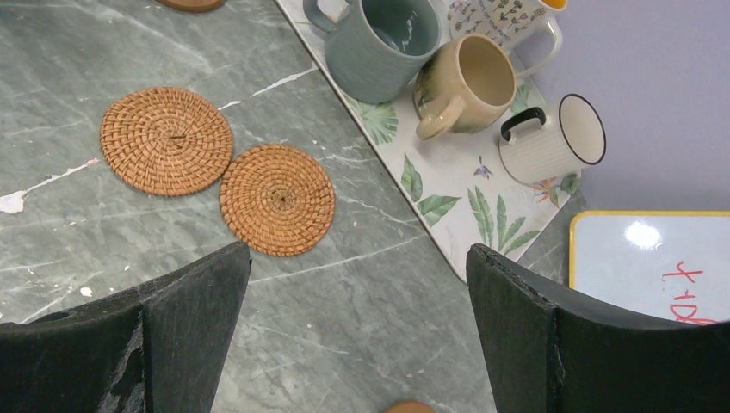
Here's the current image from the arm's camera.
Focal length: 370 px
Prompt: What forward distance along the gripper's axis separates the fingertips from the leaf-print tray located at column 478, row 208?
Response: ~8.3 inches

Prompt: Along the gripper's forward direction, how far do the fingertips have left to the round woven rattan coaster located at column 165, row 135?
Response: ~6.4 inches

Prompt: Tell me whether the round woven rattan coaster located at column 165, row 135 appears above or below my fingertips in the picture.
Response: above

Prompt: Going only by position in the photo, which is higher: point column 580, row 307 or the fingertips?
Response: the fingertips

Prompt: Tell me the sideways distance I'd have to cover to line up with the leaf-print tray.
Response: 5.3 inches right

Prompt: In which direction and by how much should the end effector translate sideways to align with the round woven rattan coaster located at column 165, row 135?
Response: 6.6 inches left

